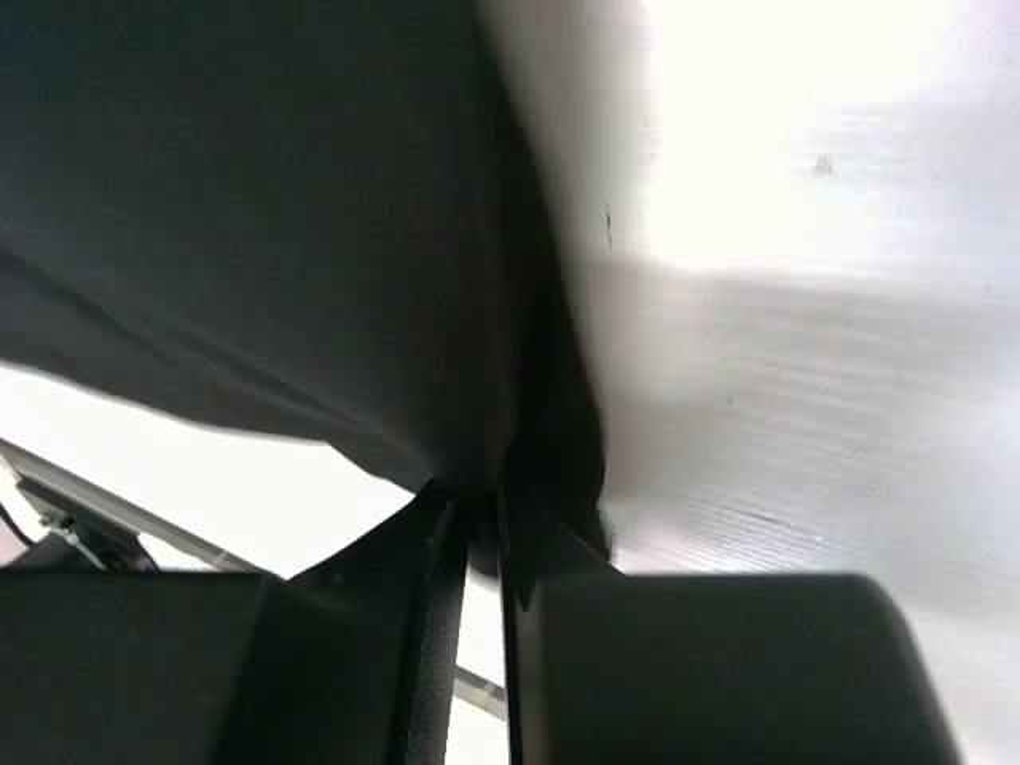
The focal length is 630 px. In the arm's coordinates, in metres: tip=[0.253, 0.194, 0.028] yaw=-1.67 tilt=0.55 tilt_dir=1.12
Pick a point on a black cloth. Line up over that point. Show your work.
Black cloth: pixel (274, 219)
Where the gripper would land: (484, 461)
Offset right in the picture ~ -0.063 m
Offset up in the picture ~ 0.044 m
Picture right, in the arm's axes = (cos(yaw), sin(yaw)) = (cos(-1.67), sin(-1.67)) = (-0.099, -0.995)
Picture up, in the arm's axes = (-sin(yaw), cos(yaw)) = (0.995, -0.099)
Move = offset right * picture right + offset up * picture up = -0.063 * (-0.099, -0.995) + 0.044 * (0.995, -0.099) = (0.050, 0.058) m
Goal = tip + move = (0.253, 0.194) + (0.050, 0.058) = (0.303, 0.252) m
Length of the move = sqrt(0.050**2 + 0.058**2) = 0.077 m
Already lined up (within 0.02 m)? 0.077 >= 0.02, so no
